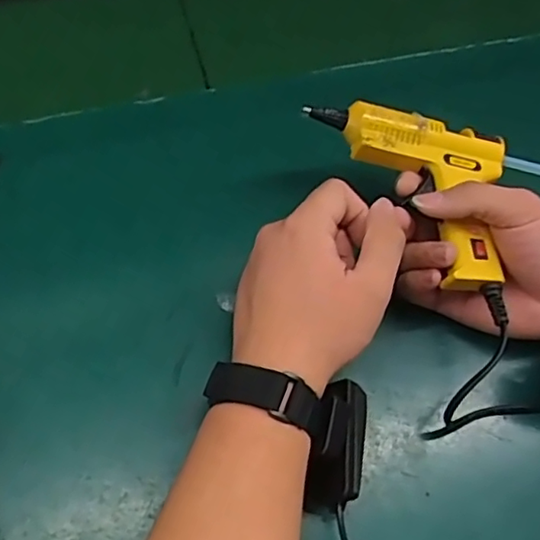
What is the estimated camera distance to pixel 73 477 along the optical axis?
375mm

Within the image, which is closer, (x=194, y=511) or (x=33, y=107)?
(x=194, y=511)

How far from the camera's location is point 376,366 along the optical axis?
0.420 metres

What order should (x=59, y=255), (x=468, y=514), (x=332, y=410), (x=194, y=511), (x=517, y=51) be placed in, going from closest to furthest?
(x=194, y=511), (x=332, y=410), (x=468, y=514), (x=59, y=255), (x=517, y=51)

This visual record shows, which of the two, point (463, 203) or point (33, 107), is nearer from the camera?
point (463, 203)

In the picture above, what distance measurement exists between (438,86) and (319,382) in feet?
1.086

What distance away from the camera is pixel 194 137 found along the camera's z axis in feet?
1.640

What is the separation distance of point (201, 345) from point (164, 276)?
0.070 metres

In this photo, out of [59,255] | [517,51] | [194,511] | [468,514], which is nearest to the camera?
[194,511]

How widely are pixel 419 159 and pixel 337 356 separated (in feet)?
0.515

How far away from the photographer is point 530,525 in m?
0.389

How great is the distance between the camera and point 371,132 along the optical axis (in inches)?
16.11

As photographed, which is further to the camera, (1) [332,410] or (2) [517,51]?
(2) [517,51]

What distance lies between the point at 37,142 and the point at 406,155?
29.3 centimetres

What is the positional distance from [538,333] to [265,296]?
0.620ft

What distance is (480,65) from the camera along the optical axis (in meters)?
0.556

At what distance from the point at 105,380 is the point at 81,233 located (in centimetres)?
12.7

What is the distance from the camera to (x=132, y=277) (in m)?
0.458

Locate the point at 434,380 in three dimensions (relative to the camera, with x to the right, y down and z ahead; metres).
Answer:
(0.113, 0.076, 0.419)

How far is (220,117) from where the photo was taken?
1.670 feet

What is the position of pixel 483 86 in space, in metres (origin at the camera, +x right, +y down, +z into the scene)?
(0.193, -0.166, 0.552)

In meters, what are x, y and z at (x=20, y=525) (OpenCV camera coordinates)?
(-0.148, 0.152, 0.357)

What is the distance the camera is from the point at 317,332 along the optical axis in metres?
0.344
